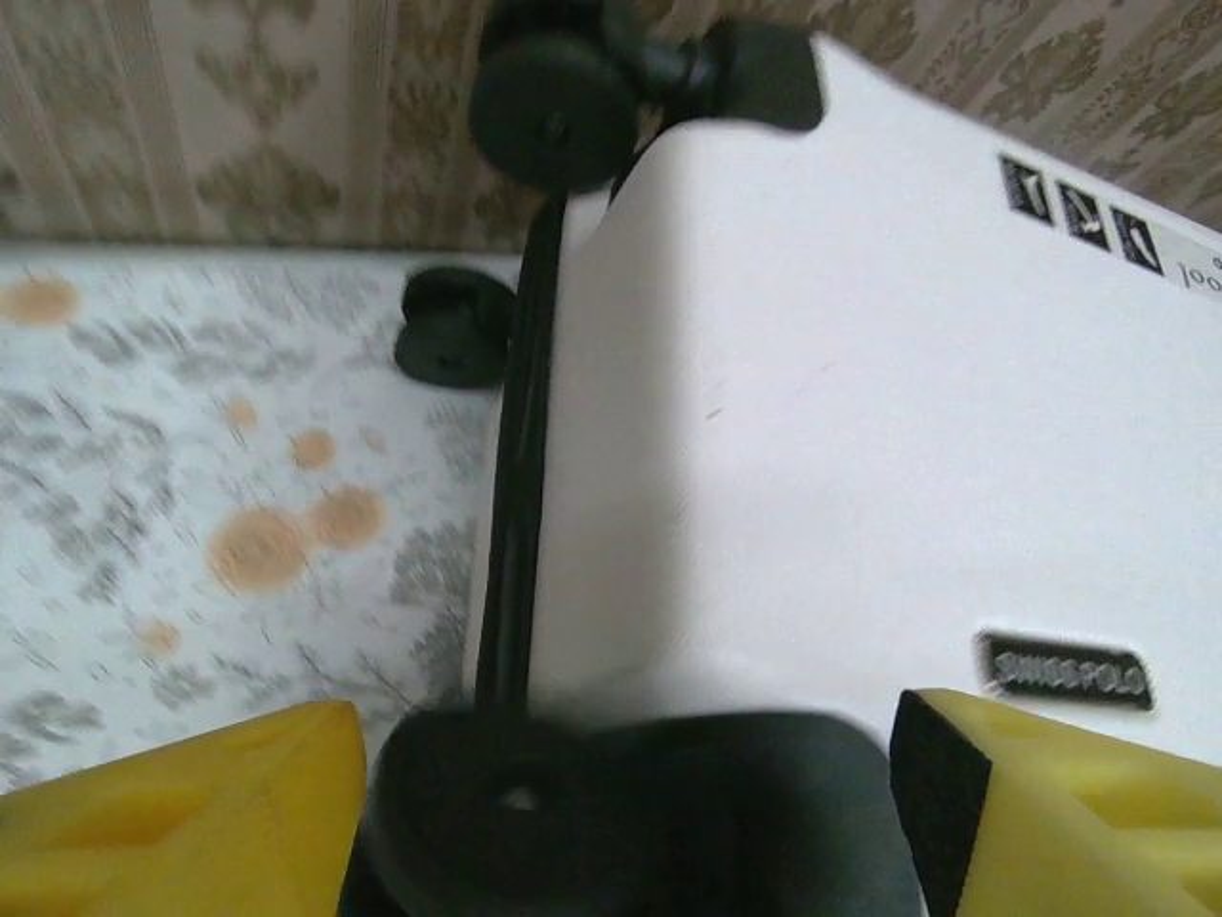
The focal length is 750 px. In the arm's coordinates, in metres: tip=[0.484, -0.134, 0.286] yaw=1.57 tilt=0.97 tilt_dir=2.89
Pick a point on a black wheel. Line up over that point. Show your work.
Black wheel: pixel (451, 344)
Spot straight below the gripper: (515, 773)
Gap right in the picture ≈ -0.011 m
Gap up in the picture ≈ 0.207 m
Picture right, in the arm's axes = (cos(yaw), sin(yaw)) = (cos(1.57), sin(1.57)) = (0.001, 1.000)
Picture up, in the arm's axes = (-sin(yaw), cos(yaw)) = (-1.000, 0.001)
Move = gap right × picture right + gap up × picture up = -0.011 × (0.001, 1.000) + 0.207 × (-1.000, 0.001) = (-0.207, -0.011) m
Goal = tip + move = (0.484, -0.134) + (-0.207, -0.011) = (0.277, -0.145) m
Length of the move = √((-0.207)² + (-0.011)²) = 0.207 m
Lined up already (within 0.02 m)? 0.207 ≥ 0.02, so no
